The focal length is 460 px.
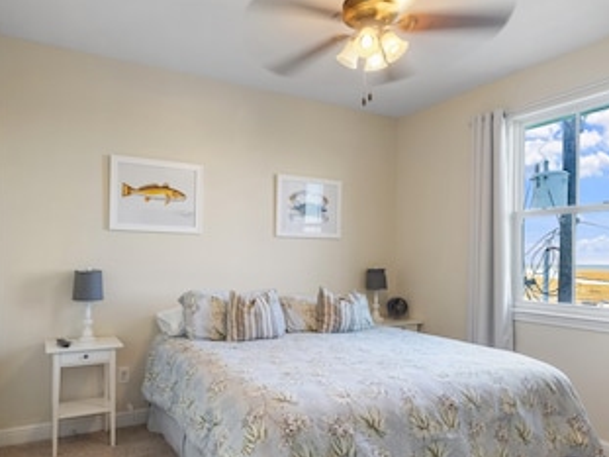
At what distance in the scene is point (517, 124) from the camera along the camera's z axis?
150 inches

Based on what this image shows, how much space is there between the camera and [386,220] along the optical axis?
4.77 meters

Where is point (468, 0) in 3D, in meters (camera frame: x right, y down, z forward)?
(0.84, -1.18, 2.55)

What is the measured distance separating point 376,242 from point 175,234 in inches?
81.3

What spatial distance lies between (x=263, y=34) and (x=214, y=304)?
1831mm

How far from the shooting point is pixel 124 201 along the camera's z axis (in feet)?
11.1

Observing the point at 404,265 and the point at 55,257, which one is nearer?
the point at 55,257

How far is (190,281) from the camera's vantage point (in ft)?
11.9

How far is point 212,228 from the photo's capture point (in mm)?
3761

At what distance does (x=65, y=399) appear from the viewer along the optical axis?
3.04 metres

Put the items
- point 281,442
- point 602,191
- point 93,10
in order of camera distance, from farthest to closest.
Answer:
point 602,191 → point 93,10 → point 281,442

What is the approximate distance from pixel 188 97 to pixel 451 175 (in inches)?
93.2

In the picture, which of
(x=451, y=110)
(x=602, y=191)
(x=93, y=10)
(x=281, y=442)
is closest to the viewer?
(x=281, y=442)

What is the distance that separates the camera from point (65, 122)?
3227mm

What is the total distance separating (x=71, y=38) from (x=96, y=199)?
1098 mm

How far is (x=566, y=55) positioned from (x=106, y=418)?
13.7ft

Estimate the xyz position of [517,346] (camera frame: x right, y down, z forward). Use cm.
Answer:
(162, 92, 363)

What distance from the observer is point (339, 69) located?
3570mm

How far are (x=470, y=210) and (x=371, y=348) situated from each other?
1.68 m

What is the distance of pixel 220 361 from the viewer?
96.9 inches

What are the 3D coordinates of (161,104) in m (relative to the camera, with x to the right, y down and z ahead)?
(-1.14, -0.95, 3.59)

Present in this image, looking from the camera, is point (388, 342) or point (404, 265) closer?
point (388, 342)
